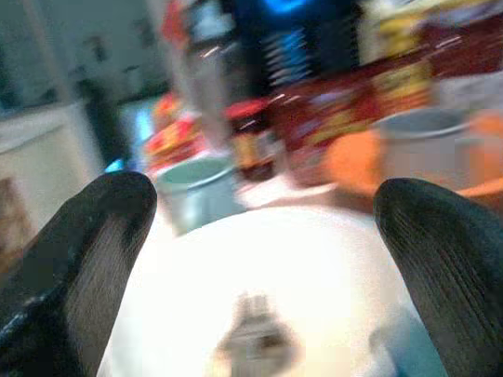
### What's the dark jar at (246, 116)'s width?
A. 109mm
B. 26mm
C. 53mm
C. 53mm

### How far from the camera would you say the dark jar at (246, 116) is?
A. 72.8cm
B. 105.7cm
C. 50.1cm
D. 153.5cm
C. 50.1cm

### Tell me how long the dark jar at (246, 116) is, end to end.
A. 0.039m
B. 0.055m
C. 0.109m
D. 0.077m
C. 0.109m

